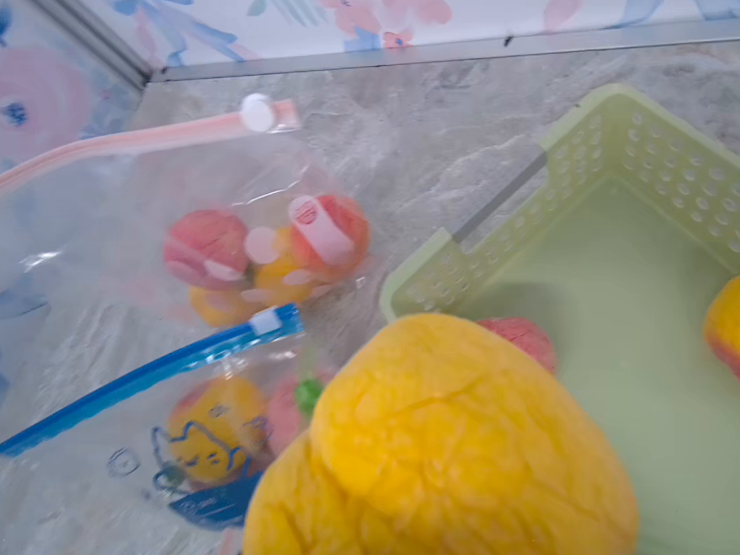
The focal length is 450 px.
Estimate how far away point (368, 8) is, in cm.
46.8
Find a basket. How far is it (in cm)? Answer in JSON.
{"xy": [721, 183], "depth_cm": 26.6}
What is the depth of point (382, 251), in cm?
40.9
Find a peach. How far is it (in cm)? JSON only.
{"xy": [438, 502], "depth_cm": 6.2}
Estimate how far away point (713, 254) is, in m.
0.30
